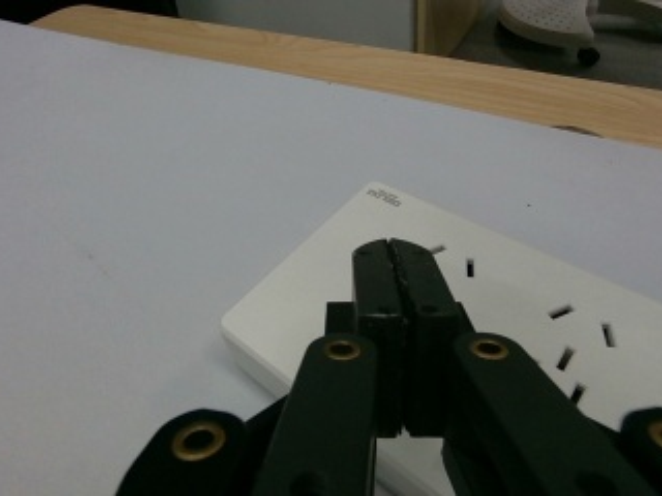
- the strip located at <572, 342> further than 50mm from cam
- Yes.
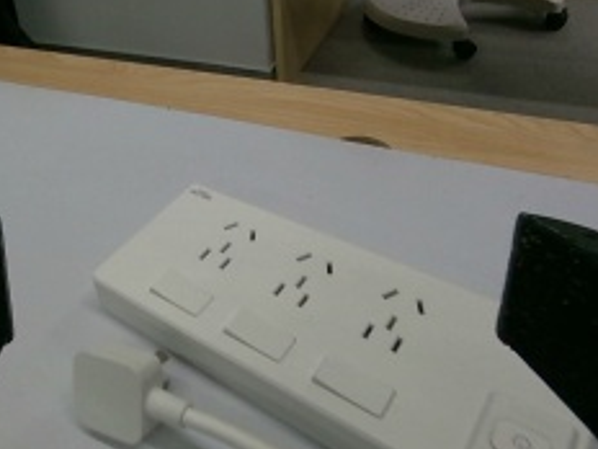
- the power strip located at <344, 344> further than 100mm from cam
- Yes.
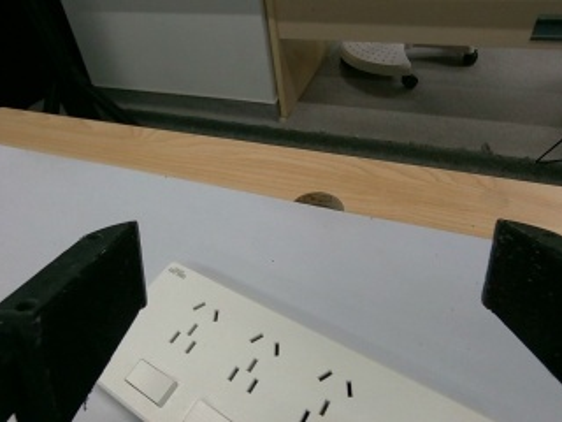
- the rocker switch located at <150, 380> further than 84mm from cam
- Yes.
